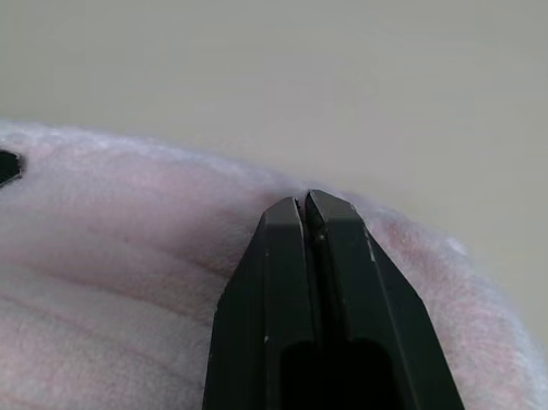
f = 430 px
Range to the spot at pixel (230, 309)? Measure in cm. That's 6.6 cm.
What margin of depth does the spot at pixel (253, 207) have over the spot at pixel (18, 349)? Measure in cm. That's about 3.1 cm.
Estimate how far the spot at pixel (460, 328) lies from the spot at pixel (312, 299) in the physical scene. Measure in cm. Best guess: 3.5 cm.
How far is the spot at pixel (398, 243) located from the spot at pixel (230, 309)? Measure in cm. I get 4.8 cm.
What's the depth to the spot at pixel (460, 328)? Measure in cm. The camera is 8.3 cm from the spot at pixel (460, 328).
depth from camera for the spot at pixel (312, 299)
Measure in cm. Approximately 6.7 cm.
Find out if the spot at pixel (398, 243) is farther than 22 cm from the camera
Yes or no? No.
